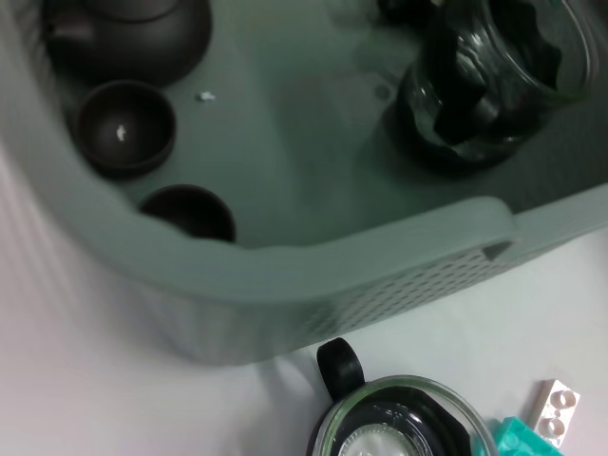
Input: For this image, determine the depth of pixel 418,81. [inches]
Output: 11.4 inches
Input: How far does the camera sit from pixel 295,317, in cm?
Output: 18.0 centimeters
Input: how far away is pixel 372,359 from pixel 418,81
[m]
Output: 0.141 meters
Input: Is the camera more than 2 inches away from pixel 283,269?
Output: Yes
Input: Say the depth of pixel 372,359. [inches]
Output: 11.5 inches
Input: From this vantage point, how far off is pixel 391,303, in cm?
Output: 22.3 centimeters
